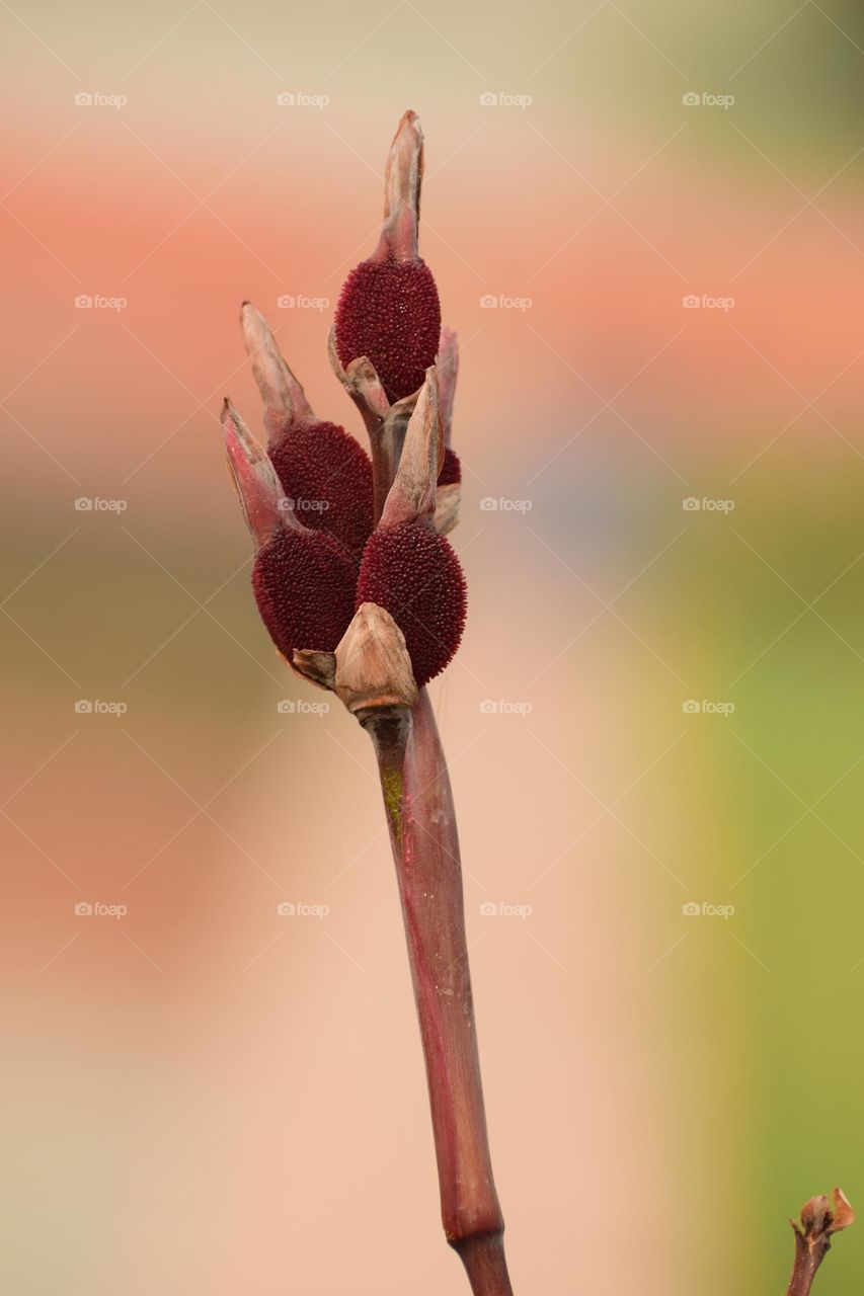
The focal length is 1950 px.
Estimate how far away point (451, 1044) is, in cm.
25.6
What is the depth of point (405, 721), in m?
0.258
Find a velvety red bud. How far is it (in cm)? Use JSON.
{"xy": [393, 282], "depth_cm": 26.7}
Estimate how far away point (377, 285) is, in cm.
26.8
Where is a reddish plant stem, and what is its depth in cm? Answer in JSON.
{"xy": [442, 980], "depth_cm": 25.5}
